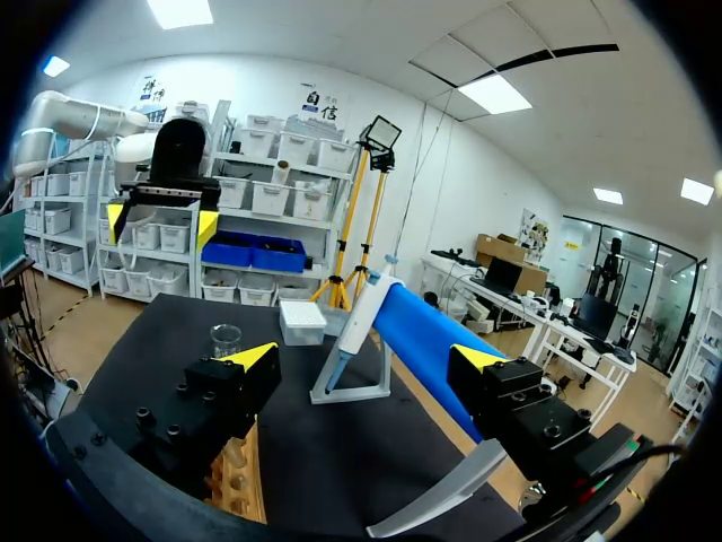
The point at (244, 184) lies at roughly 1.5 meters from the camera.
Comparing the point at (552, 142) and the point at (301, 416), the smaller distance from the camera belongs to the point at (301, 416).
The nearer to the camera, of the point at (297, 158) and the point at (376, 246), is the point at (297, 158).
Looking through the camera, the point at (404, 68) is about 1.7 meters away.
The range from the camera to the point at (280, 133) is 1.6 meters.
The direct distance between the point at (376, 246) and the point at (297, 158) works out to 1.3 meters.
